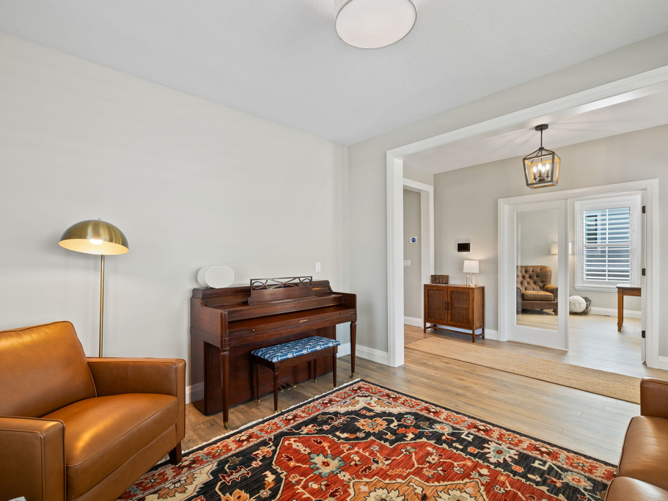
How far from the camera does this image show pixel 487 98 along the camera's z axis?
9.77 feet

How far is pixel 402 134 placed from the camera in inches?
146

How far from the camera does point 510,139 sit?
3.93m

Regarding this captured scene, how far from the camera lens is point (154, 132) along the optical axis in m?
2.82

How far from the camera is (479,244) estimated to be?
16.8 ft

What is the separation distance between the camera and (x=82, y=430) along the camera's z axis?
1511 millimetres

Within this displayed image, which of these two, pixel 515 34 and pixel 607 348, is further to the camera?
pixel 607 348

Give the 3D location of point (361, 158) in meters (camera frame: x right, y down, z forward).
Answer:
(0.35, -1.17, 4.18)

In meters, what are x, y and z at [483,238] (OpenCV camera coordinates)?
(2.35, -0.20, 5.06)

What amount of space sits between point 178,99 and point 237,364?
239 centimetres

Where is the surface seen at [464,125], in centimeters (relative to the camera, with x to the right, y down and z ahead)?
(127, -122, 315)

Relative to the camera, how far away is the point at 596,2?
6.17 ft

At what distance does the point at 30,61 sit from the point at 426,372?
4198 millimetres

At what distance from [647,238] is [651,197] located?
443 millimetres

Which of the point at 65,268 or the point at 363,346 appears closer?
the point at 65,268

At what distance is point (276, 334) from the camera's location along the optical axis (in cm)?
275

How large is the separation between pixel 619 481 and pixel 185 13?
310 cm

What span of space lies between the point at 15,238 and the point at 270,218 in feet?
6.43

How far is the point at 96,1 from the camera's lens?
6.42 feet

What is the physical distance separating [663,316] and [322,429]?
3813 mm

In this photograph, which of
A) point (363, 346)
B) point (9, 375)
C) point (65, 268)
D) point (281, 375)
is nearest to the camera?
point (9, 375)

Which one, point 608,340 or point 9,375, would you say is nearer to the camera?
point 9,375

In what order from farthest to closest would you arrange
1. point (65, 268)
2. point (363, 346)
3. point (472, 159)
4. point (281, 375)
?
point (472, 159) → point (363, 346) → point (281, 375) → point (65, 268)
